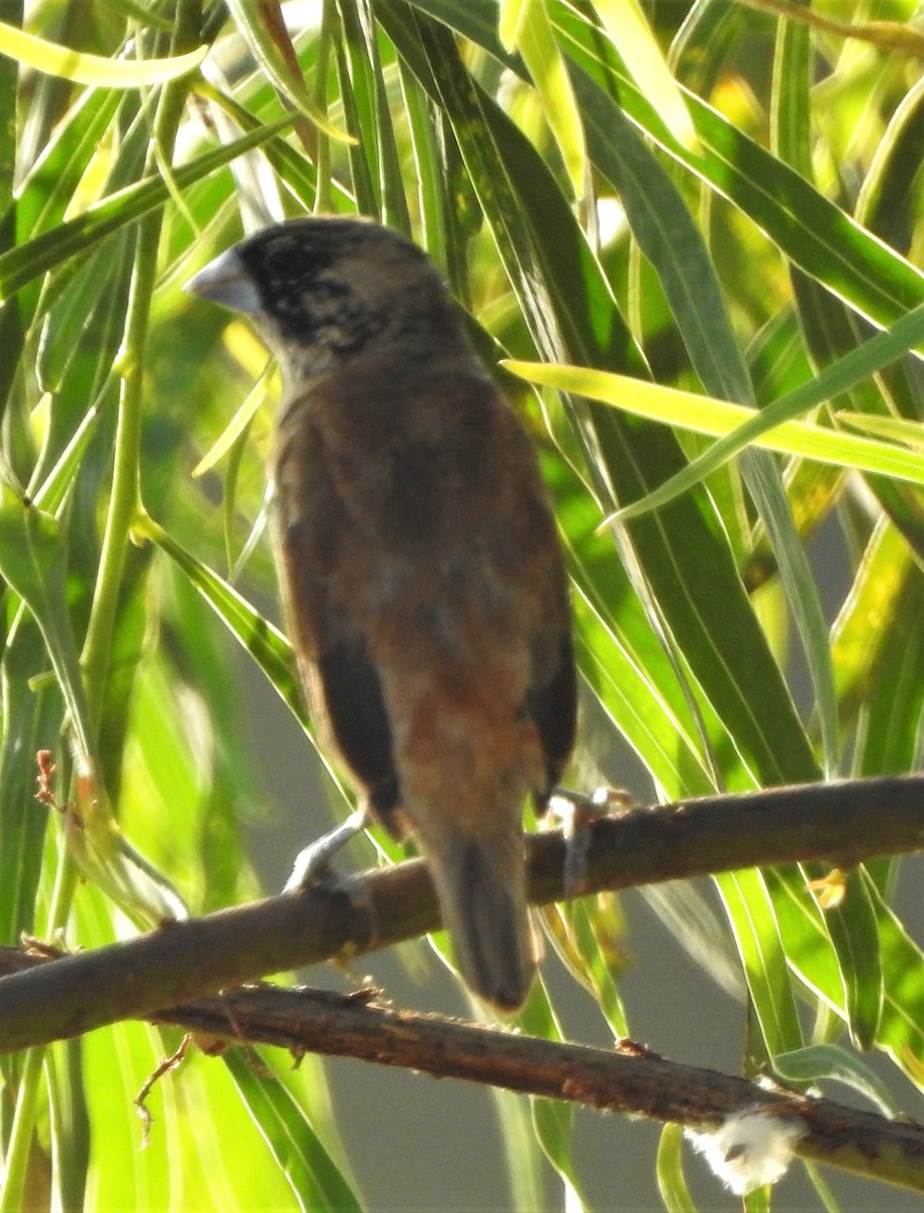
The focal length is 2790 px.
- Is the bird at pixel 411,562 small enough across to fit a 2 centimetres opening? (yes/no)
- no
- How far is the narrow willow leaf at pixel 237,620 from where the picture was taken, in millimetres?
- approx. 397 millimetres
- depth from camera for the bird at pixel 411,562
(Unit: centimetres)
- approx. 38.5 centimetres
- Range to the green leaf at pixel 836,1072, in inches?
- approx. 13.1 inches
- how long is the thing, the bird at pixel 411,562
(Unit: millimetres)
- approx. 113 millimetres
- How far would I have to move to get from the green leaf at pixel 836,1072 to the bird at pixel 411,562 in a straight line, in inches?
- approx. 3.8 inches
